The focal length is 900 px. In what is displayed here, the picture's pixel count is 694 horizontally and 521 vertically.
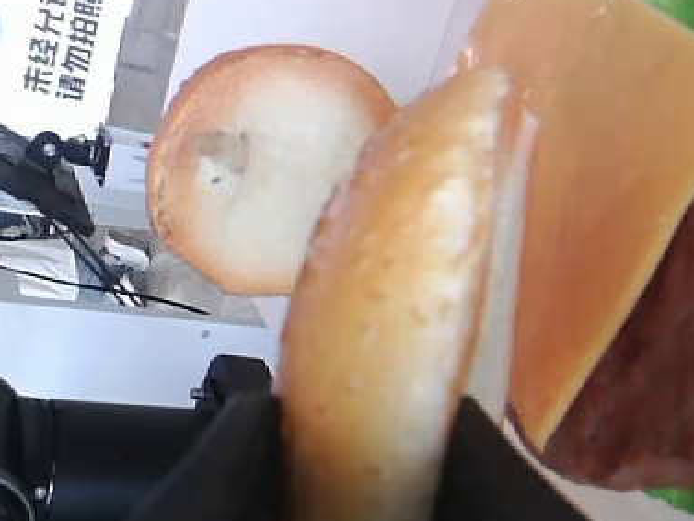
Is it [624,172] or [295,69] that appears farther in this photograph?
[295,69]

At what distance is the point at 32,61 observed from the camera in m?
2.272

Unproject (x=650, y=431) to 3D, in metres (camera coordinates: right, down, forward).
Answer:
(0.058, 0.033, 0.171)

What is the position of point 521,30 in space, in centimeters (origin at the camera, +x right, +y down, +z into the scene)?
(4.0, -5.3, 20.9)

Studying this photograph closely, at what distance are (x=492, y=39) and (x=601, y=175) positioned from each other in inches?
2.09

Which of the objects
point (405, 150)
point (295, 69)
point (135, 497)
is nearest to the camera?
point (405, 150)

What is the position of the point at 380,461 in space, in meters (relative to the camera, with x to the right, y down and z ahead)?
(0.004, 0.023, 0.105)

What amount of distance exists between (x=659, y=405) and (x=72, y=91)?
2340mm

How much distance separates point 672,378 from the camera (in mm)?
168

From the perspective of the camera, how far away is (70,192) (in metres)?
1.097

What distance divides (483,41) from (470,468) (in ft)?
0.480

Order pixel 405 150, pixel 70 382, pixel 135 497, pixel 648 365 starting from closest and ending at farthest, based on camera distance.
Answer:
pixel 405 150
pixel 648 365
pixel 135 497
pixel 70 382

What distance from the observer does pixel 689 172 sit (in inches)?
6.38

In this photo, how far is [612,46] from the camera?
0.604ft

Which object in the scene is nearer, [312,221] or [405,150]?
[405,150]

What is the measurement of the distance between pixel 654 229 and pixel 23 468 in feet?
1.057

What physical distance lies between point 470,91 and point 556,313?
3.28 inches

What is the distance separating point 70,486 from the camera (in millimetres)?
406

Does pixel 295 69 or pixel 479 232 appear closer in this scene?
pixel 479 232

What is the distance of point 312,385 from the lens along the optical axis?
10.9cm

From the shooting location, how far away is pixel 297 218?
0.315 metres

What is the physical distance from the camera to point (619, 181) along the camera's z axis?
6.95 inches

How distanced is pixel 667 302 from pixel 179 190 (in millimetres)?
179
